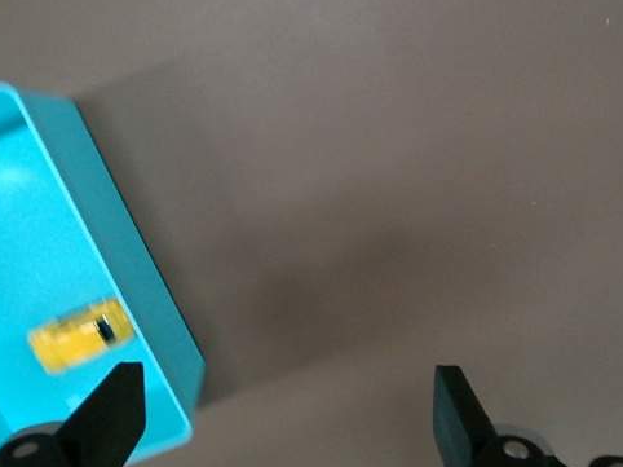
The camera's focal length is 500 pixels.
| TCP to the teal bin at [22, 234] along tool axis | 0.321 m |
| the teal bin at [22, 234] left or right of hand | left |
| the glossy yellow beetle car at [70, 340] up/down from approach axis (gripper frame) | down: 0.110 m |
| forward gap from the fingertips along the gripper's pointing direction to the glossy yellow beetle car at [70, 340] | 0.295 m |
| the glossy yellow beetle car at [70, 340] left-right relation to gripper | left |
